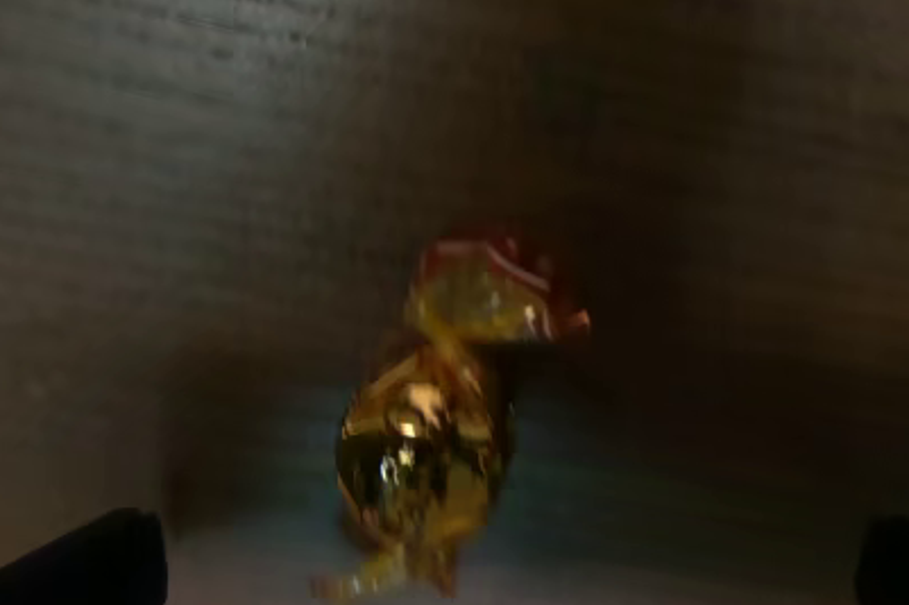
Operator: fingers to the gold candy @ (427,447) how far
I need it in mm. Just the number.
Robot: 24
